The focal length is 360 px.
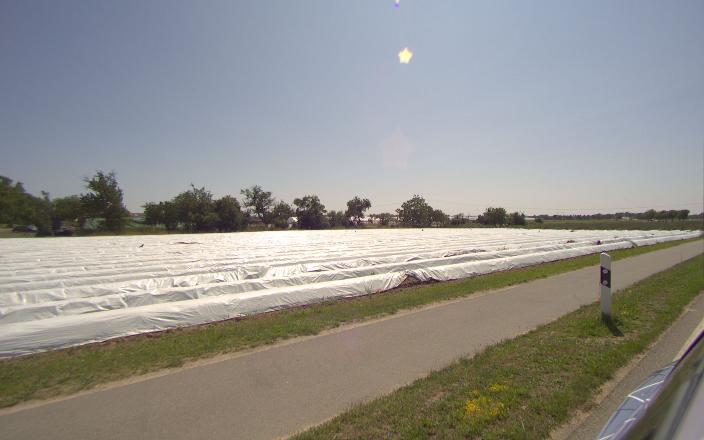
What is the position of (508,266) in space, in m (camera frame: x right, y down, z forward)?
(7.01, 2.13, 15.83)

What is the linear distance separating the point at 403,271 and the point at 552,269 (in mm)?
6025

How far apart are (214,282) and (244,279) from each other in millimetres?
1965

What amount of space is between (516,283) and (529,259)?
7578mm

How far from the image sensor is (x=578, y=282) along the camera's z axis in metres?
10.7

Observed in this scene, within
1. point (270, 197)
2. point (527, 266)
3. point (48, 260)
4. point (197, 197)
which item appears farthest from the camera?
point (270, 197)

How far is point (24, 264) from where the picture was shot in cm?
1680

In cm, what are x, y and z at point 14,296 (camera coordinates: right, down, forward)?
(-844, 196, 923)

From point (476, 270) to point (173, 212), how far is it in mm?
57645

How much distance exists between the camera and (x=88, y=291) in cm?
1005

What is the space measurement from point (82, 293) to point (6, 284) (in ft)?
14.5

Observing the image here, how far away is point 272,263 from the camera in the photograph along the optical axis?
1575 cm

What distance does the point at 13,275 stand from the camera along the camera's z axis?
13.5 meters

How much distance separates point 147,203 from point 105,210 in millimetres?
6493

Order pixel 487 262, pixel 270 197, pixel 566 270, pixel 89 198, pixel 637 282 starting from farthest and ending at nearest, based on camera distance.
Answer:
pixel 270 197, pixel 89 198, pixel 487 262, pixel 566 270, pixel 637 282

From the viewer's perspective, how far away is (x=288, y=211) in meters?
73.4

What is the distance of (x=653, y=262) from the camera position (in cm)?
1555

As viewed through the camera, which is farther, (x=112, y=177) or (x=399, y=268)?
(x=112, y=177)

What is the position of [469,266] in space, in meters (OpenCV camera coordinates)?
(4.81, 1.92, 14.30)

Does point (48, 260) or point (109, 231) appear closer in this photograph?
point (48, 260)

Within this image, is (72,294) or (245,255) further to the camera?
(245,255)

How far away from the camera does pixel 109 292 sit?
1025 cm

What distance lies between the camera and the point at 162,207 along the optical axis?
199ft
